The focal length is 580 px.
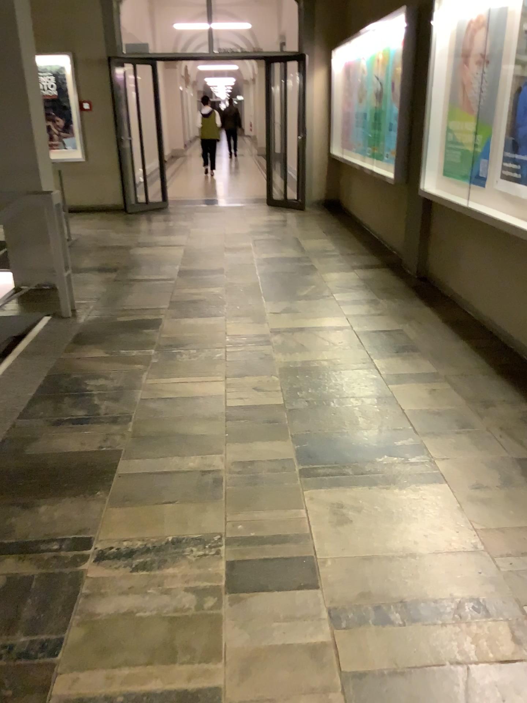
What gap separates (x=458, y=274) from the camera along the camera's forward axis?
14.2 feet

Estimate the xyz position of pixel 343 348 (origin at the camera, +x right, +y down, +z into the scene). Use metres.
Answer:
(0.51, 0.03, 3.63)

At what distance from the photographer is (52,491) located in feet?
7.64

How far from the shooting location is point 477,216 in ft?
12.6

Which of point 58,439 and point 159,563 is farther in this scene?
point 58,439

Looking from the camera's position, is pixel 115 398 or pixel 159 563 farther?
pixel 115 398

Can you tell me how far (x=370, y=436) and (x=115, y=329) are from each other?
6.87 feet

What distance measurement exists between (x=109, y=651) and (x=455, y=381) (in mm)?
2267

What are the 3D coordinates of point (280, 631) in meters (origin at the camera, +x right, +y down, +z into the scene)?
(0.05, 0.83, 1.67)

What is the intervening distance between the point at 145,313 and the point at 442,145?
2.65m

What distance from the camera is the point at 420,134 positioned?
4656 millimetres

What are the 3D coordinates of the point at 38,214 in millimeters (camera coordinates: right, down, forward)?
(-1719, -995, 4453)

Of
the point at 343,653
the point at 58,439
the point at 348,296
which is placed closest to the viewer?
the point at 343,653

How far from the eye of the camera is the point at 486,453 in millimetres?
2527

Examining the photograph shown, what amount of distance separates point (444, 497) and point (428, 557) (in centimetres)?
36

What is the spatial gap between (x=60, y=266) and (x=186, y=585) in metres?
3.05

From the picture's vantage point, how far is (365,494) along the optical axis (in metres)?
2.27

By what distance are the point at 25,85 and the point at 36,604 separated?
418cm

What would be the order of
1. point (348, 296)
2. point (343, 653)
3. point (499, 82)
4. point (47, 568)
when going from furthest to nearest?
point (348, 296) → point (499, 82) → point (47, 568) → point (343, 653)

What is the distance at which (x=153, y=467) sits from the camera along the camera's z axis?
97.5 inches

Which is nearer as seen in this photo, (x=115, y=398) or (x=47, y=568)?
(x=47, y=568)

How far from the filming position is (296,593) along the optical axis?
1798 millimetres

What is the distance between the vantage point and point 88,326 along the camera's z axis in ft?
13.4
